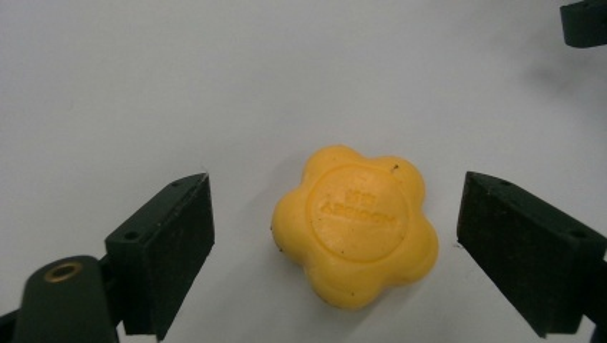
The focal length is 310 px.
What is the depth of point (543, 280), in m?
0.067
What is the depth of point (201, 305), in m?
0.136
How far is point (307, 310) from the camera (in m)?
0.134
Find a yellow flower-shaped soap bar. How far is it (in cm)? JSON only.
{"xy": [352, 230], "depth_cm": 11.3}
